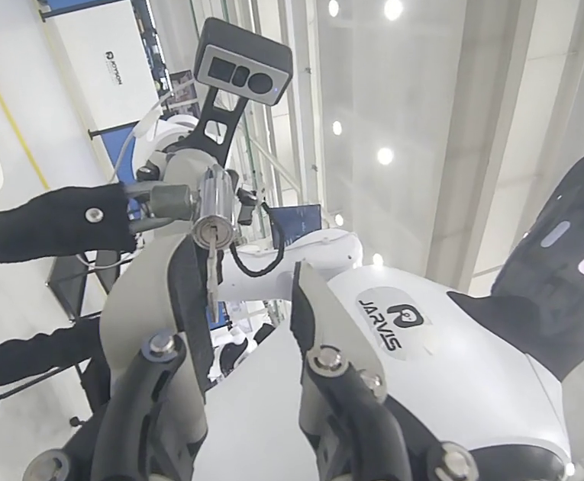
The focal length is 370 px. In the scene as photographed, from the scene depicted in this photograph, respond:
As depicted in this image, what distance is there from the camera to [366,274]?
17.34 inches

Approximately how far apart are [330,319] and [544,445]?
33.6 centimetres

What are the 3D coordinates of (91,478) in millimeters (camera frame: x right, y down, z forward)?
(-36, 43, 59)

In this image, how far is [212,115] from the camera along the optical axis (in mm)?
306

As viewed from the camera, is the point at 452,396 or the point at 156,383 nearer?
the point at 156,383

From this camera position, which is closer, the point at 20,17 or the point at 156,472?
the point at 156,472

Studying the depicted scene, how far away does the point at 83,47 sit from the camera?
3579 mm

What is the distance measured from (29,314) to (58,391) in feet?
1.69

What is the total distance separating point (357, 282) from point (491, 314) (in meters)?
0.15

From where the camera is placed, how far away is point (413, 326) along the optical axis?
0.36m

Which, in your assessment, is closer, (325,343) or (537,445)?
(325,343)

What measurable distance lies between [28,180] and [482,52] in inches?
182.43

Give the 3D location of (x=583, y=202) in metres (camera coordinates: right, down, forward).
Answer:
(0.323, -0.043, 0.428)

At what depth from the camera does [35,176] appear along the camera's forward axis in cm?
237.6

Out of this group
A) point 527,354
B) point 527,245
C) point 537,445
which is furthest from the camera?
point 527,245

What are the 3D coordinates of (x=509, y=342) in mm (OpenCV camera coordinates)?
(225, 106, 390)

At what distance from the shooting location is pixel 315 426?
84 mm

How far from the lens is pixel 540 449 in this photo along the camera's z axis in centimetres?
31.6

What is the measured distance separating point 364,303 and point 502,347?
14.1 centimetres

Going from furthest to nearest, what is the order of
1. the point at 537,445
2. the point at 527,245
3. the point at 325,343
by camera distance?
the point at 527,245
the point at 537,445
the point at 325,343

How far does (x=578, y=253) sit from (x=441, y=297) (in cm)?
15.7

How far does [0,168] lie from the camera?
560mm

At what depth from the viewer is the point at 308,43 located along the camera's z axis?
5008mm
